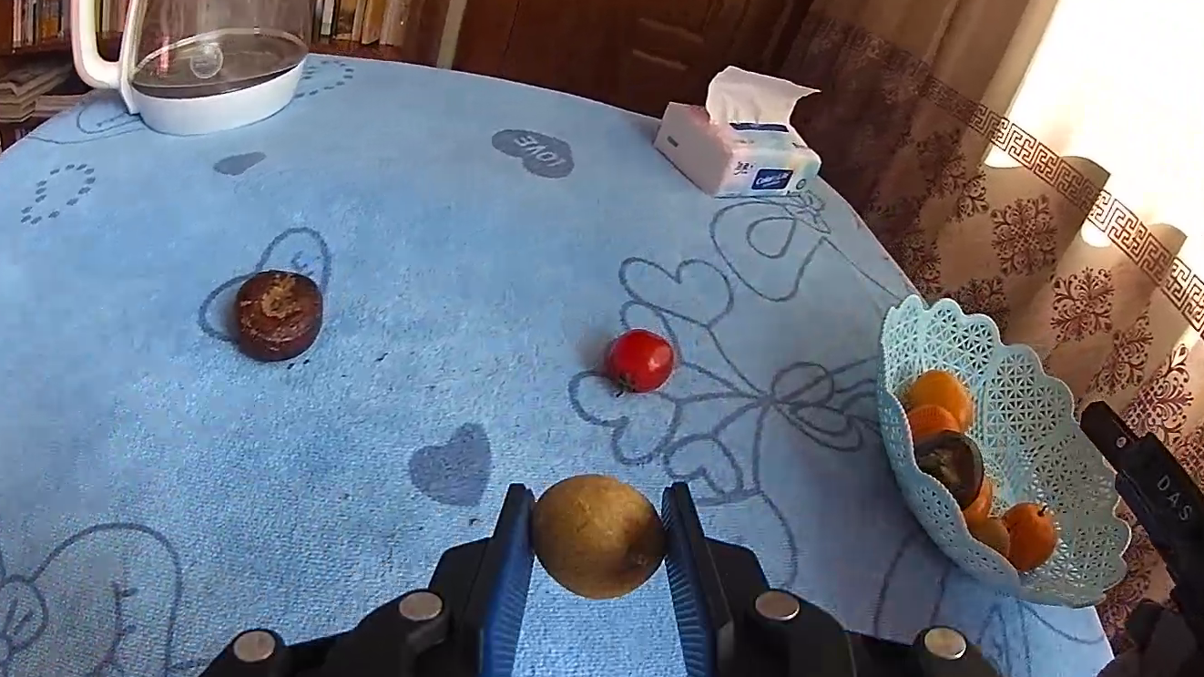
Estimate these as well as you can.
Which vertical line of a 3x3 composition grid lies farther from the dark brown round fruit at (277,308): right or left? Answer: Right
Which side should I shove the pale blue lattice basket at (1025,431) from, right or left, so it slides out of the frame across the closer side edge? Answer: Left
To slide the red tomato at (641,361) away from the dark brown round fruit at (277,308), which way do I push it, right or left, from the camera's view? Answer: Right
